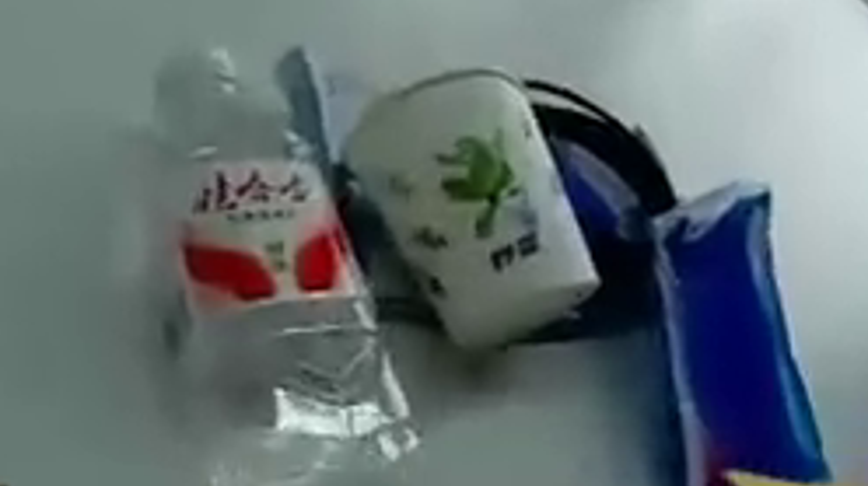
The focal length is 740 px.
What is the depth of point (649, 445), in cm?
26.4
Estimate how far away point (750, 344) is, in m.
0.260
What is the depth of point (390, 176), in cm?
24.3
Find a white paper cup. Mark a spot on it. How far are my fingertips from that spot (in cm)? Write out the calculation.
Where the fingertips would meet: pixel (345, 450), depth ≈ 12.4 cm
White paper cup: pixel (453, 159), depth ≈ 23.3 cm
Ahead = object depth - fingertip depth = 23.3 - 12.4 = 10.9 cm
Right of the fingertips ≈ 3.2 cm
Down from the fingertips ≈ -5.3 cm
Total distance = sqrt(ahead^2 + right^2 + down^2) = sqrt(10.9^2 + 3.2^2 + (-5.3)^2) = 12.5 cm
